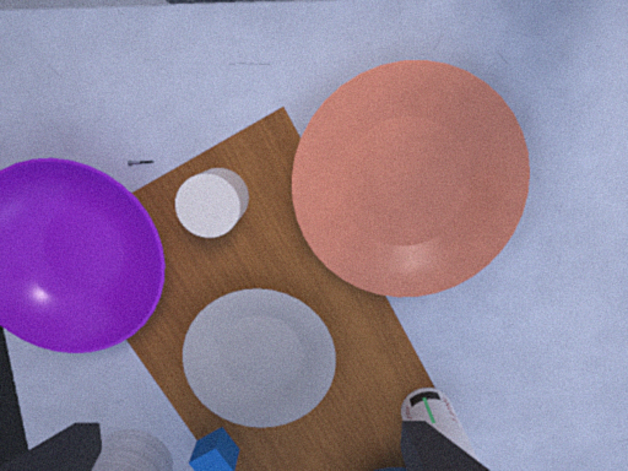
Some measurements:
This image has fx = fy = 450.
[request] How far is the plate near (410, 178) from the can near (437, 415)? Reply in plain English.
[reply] Roughly 22.4 cm.
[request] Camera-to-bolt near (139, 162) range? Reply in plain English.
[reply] Maybe 41.8 cm.
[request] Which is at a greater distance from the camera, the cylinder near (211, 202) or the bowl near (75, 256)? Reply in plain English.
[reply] The bowl sits farther back.
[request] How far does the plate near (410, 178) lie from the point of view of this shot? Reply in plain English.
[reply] Estimated at 41.9 cm.
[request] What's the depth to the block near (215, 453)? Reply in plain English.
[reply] 45.7 cm, roughly.
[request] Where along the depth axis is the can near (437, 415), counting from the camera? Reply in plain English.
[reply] About 42.6 cm from the camera.
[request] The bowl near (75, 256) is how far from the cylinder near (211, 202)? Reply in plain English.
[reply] It comes to 16.5 cm.
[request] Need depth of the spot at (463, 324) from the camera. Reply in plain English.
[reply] Looks like 46.0 cm.
